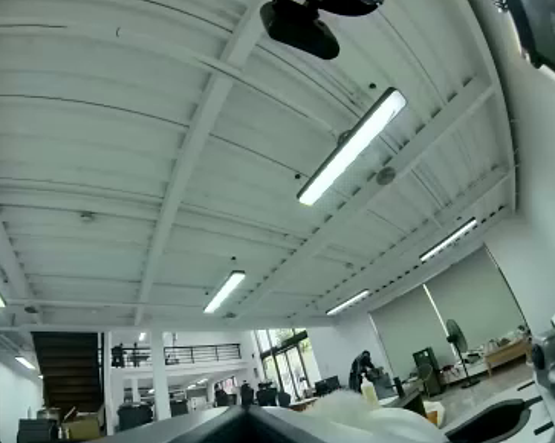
In this image, the depth of the spot at (101,396) is roughly 3.10 m.
A straight line from the spot at (337,119) to the spot at (277,196) would be 0.95 m long.
The camera is separated from the spot at (309,202) by 2.25 m.
The distance from the camera to the spot at (279,200) is 2.60 m.
Between the spot at (401,210) and the spot at (407,266), the one more in the foreground is the spot at (401,210).
A straight line from the spot at (279,200) to the spot at (101,396) would be 5.39 m long.
Measured from the camera, the spot at (337,119) is 2.08 m away.
